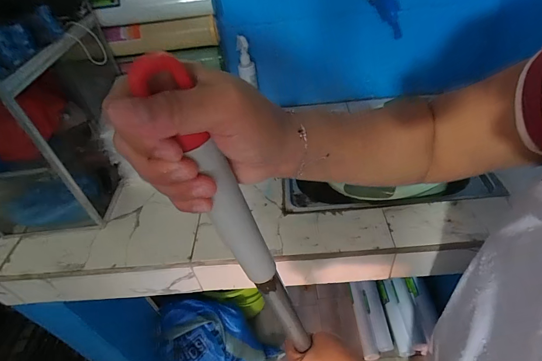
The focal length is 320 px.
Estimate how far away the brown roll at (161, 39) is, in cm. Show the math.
Endpoints: (108, 42), (217, 30)
Real size ≈ 27.5 cm
Size in pixels = √((217 - 108)² + (42 - 30)²) = 110 px
Depth = focal length × real size / size in pixels = 320 × 27.5 / 110 = 80.0 cm
